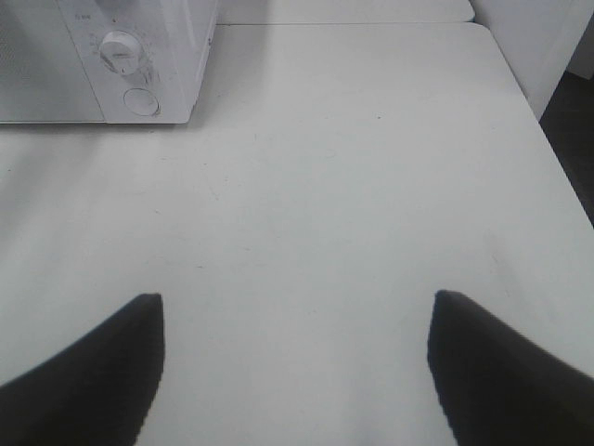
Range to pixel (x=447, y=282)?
Estimated at 15.9 inches.

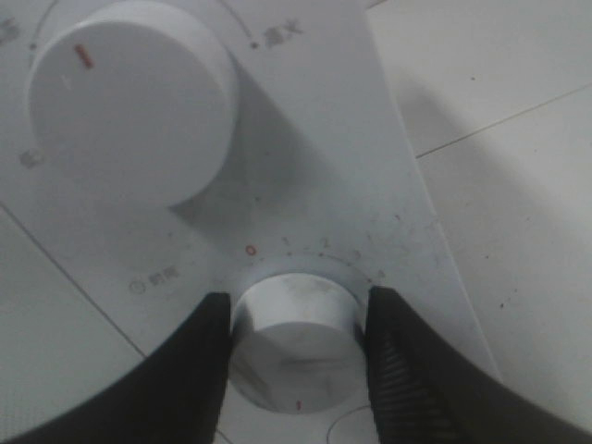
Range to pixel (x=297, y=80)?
Estimated at 3.9 inches.

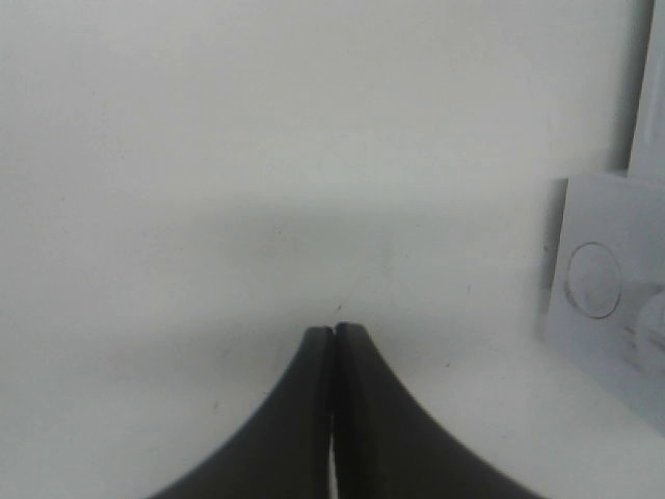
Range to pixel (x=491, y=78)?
Estimated at 10.3 inches.

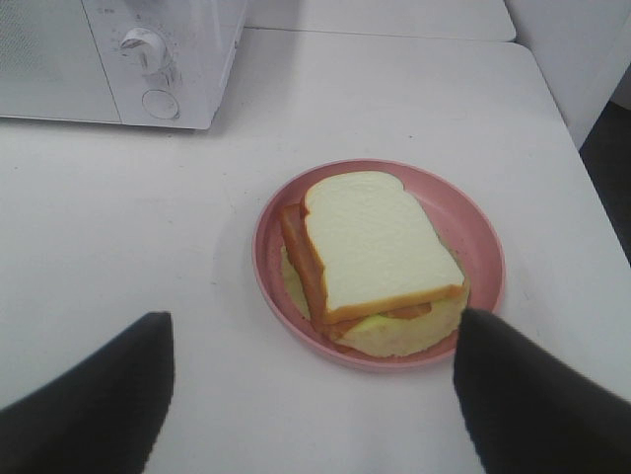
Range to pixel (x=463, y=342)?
Estimated at 4.6 inches.

